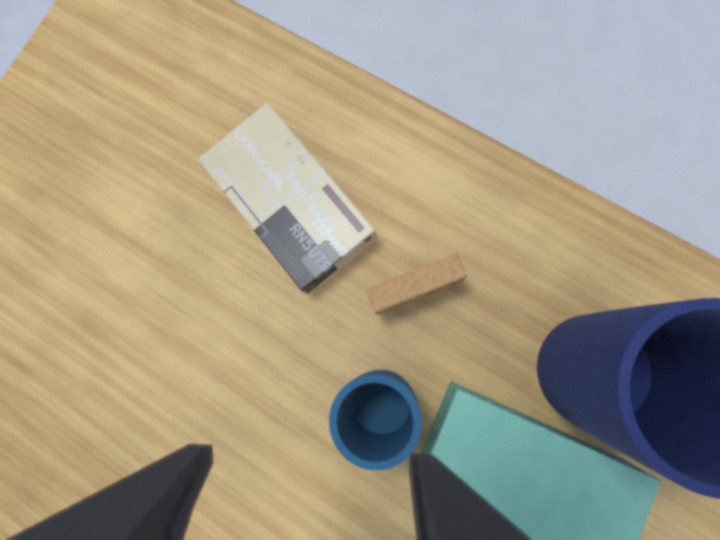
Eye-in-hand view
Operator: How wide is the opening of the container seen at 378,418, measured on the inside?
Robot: 34mm
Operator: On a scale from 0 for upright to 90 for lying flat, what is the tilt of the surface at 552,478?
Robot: 90 deg
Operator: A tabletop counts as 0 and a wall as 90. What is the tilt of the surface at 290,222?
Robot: 0 deg
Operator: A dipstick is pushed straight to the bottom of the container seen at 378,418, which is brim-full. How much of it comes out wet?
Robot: 51mm
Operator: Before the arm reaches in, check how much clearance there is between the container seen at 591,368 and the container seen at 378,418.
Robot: 65mm
